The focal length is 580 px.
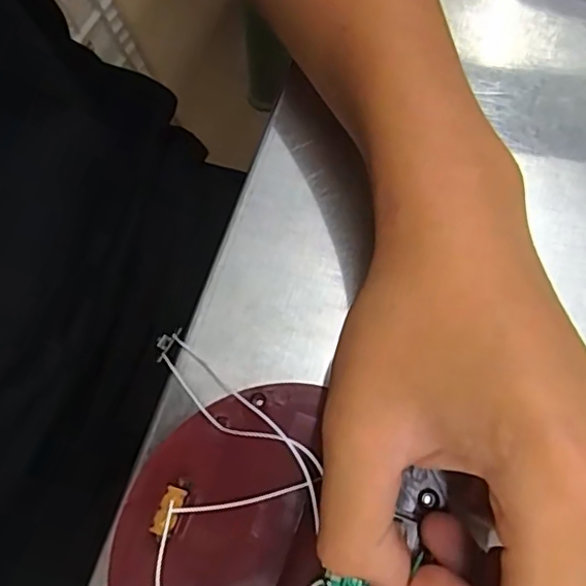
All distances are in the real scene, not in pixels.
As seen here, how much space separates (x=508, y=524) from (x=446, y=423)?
28mm

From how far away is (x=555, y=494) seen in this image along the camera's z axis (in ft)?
0.444

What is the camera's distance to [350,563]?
0.172m

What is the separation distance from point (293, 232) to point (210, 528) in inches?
4.85

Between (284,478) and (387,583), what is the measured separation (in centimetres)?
6.3

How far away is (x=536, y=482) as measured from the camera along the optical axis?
13.8 cm

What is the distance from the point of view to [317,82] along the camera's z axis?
0.827 feet

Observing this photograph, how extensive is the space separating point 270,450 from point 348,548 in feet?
0.231

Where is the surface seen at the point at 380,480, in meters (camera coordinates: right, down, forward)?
(0.026, 0.052, 0.169)

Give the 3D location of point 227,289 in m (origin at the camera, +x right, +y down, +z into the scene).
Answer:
(-0.027, -0.003, 0.259)

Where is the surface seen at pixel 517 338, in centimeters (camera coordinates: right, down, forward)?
(6.2, 1.2, 15.5)

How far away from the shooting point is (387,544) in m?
0.175

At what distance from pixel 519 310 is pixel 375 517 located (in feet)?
0.236

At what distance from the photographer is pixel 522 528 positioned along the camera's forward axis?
0.141 m

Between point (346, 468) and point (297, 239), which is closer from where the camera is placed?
point (346, 468)

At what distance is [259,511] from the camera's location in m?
0.228

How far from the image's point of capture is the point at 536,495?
13.8 cm

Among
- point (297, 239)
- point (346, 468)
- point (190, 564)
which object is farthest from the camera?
point (297, 239)

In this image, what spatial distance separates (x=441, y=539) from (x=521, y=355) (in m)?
0.078

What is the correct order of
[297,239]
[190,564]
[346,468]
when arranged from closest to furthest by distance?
1. [346,468]
2. [190,564]
3. [297,239]

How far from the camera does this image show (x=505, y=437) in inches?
5.66
